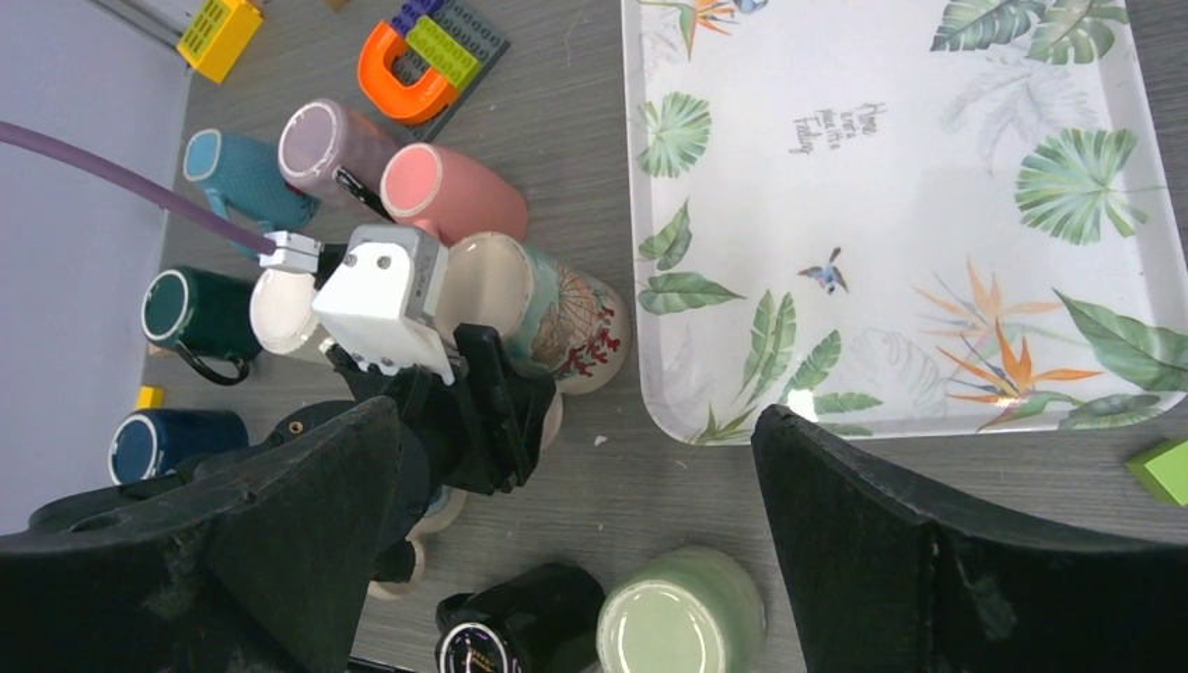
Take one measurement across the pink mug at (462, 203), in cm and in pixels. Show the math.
Actual size ≈ 12.1 cm
Opposite edges: (386, 165), (525, 235)
Apparent size = √((525 - 386)² + (235 - 165)²) = 156 px
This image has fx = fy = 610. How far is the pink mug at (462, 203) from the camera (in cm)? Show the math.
Distance from the camera = focal length × actual size / apparent size = 610 × 12.1 / 156 = 47.3 cm
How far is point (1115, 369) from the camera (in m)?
0.331
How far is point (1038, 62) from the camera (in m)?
0.371
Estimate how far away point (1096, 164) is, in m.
0.350
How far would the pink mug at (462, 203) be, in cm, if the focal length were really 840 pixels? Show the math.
Distance from the camera = focal length × actual size / apparent size = 840 × 12.1 / 156 = 65.2 cm
